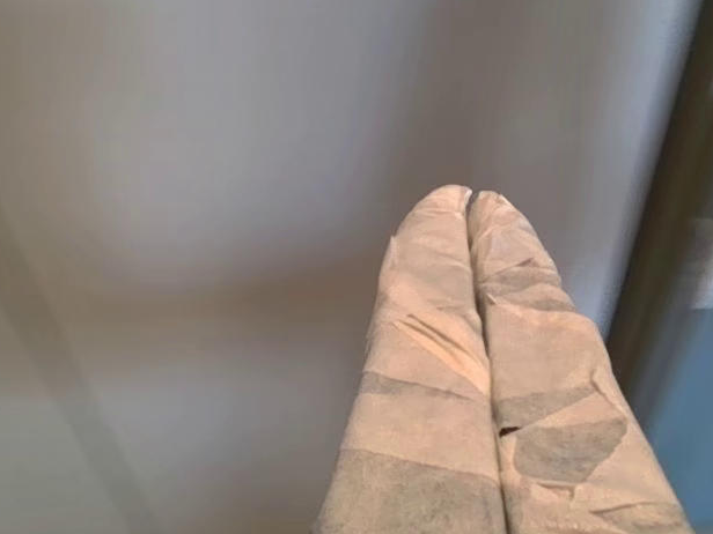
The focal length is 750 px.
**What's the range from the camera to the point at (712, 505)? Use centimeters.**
108.2

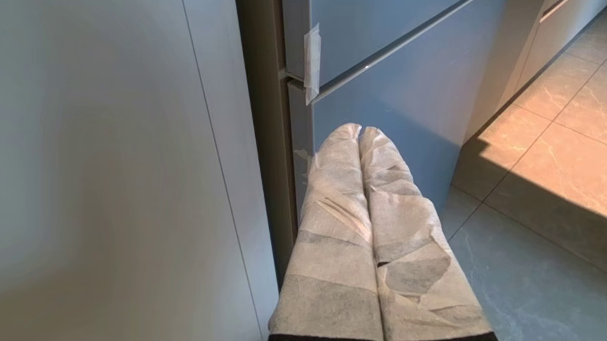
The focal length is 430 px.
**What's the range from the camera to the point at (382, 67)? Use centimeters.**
63.2

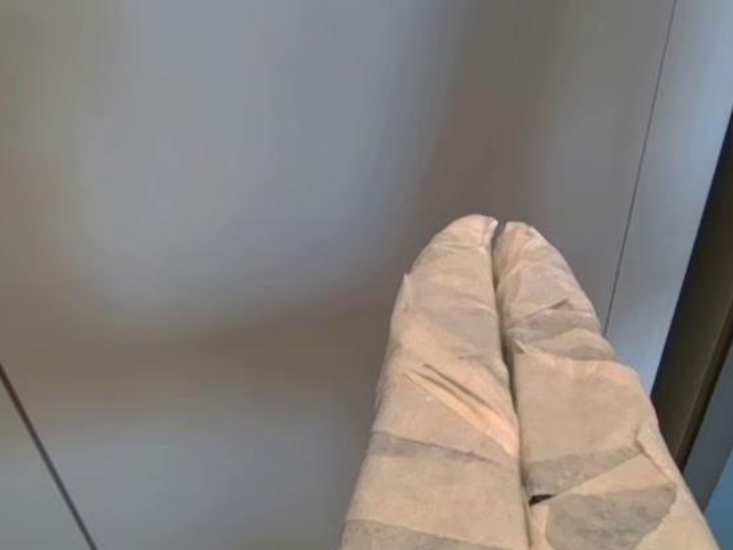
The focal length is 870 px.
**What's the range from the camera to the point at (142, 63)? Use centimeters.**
45.3

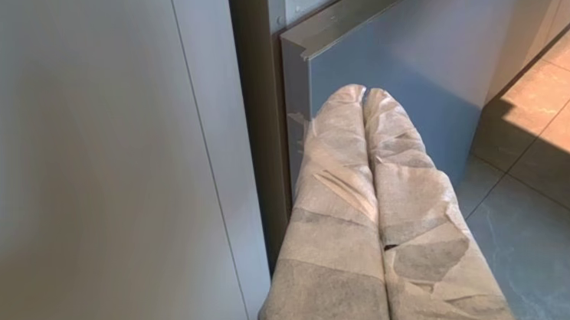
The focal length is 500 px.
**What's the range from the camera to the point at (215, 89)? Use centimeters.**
58.1

